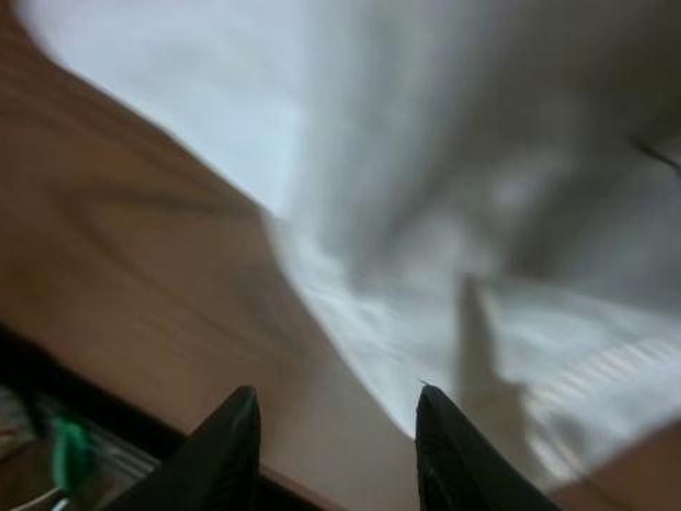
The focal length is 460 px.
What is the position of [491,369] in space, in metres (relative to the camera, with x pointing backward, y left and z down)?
(-0.172, -0.057, 0.043)

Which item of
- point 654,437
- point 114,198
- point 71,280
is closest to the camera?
point 654,437

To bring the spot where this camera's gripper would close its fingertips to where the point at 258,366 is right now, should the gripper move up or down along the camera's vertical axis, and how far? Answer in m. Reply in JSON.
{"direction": "down", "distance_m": 0.021}

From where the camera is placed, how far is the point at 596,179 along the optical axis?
0.401 feet

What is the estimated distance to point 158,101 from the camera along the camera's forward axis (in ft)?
0.537

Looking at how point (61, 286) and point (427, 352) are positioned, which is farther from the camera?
point (61, 286)

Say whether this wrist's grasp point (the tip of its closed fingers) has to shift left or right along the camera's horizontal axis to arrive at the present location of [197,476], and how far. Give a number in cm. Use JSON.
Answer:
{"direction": "left", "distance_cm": 1.8}

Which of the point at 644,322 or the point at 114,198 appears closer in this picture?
the point at 644,322

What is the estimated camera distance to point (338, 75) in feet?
0.439

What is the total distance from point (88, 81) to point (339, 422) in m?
0.184

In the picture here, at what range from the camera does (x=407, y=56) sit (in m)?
0.124

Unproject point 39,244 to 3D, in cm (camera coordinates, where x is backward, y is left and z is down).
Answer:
(-24.7, 16.3, -0.6)

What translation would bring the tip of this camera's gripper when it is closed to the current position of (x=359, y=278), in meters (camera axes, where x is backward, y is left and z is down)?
(-0.078, -0.008, -0.026)

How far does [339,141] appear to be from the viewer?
0.145m

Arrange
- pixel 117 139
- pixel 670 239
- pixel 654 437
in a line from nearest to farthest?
1. pixel 670 239
2. pixel 654 437
3. pixel 117 139

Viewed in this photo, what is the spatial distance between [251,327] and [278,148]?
93mm

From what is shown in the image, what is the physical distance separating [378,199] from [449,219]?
2.4 centimetres

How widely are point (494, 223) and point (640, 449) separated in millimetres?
104

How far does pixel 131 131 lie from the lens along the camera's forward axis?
176mm

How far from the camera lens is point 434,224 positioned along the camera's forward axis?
5.85 inches

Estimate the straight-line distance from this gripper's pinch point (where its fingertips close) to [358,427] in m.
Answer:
0.138

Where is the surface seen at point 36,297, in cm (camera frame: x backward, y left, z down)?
(-28.0, 18.7, 2.6)

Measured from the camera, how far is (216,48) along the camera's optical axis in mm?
144

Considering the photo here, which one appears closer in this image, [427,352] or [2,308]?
[427,352]

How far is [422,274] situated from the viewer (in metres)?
0.161

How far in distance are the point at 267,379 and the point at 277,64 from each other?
0.501ft

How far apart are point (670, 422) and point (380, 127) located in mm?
138
